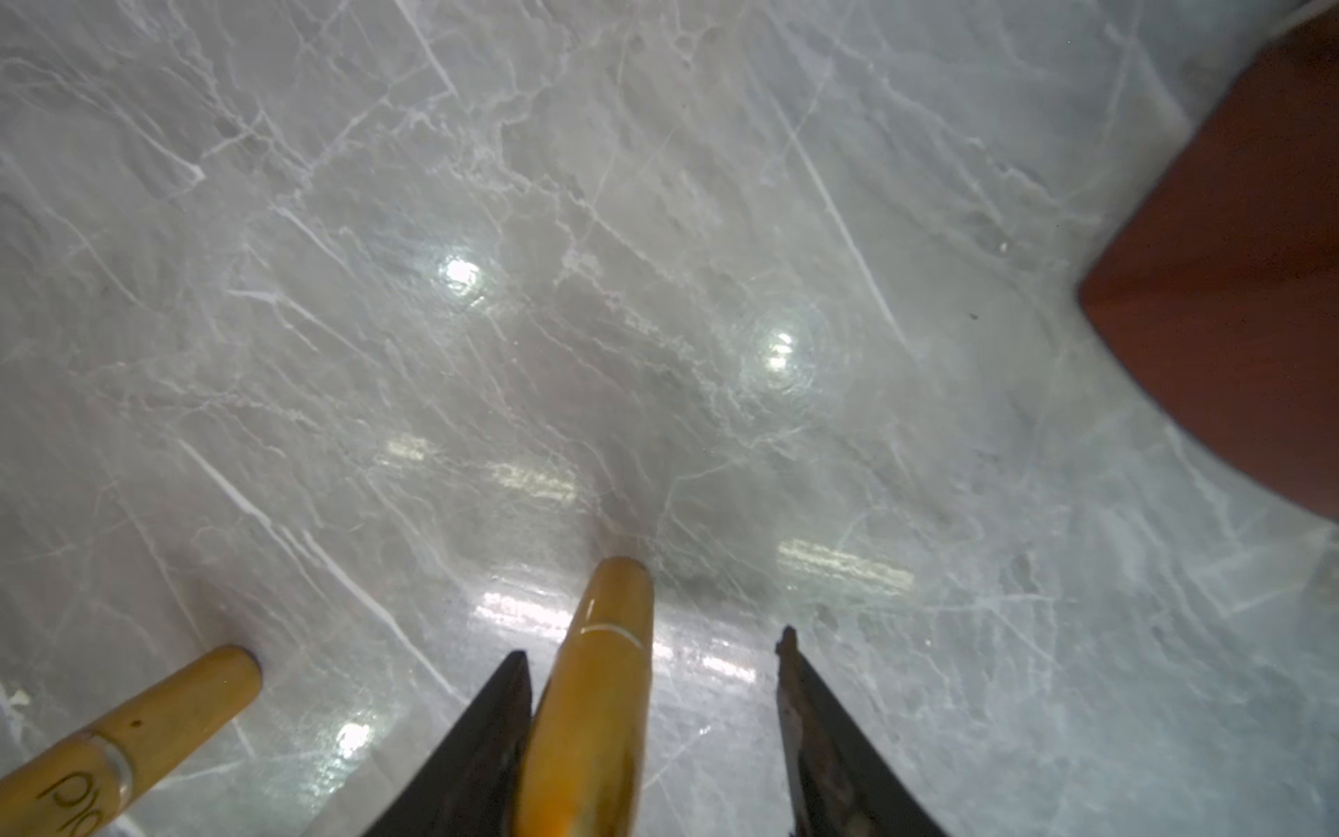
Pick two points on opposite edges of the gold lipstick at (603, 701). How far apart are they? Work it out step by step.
True size ≈ 1.8 cm
Opposite edges: (543, 692), (647, 708)
Size in pixels = √((647 − 543)² + (708 − 692)²) = 105 px
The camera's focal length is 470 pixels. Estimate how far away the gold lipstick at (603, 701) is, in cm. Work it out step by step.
Depth = focal length × true size ÷ size in pixels = 470 × 1.8 ÷ 105 = 8.1 cm
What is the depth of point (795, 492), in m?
0.12
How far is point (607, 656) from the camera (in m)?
0.08
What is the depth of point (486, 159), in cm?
11.7
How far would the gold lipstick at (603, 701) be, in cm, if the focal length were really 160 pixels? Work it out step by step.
Depth = focal length × true size ÷ size in pixels = 160 × 1.8 ÷ 105 = 2.7 cm
